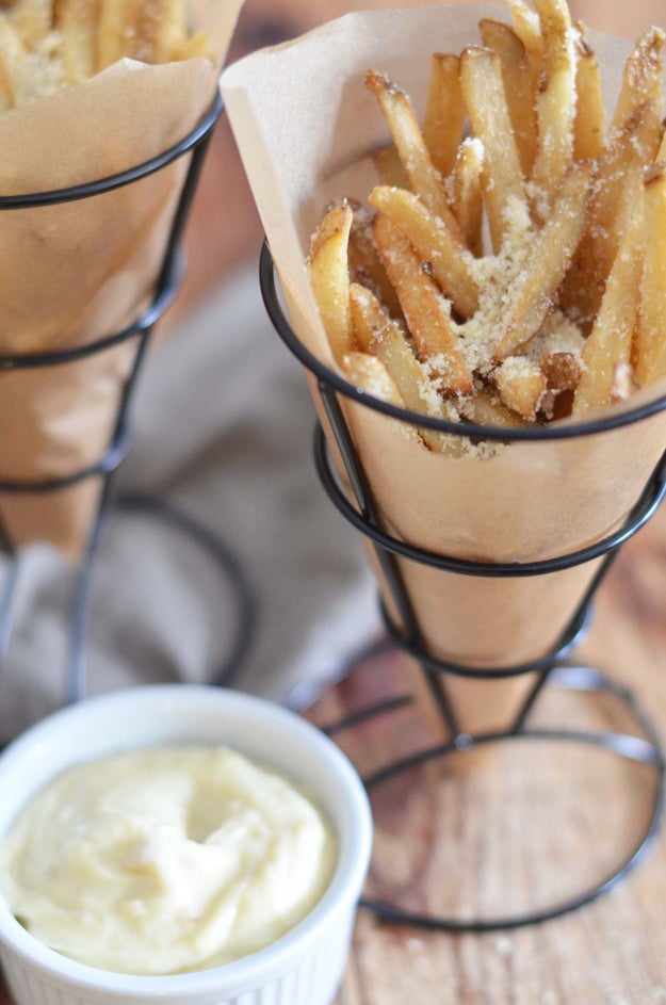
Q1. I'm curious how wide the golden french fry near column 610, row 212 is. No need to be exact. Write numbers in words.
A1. One centimetre

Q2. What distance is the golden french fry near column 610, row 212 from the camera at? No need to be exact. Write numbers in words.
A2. Forty-two centimetres

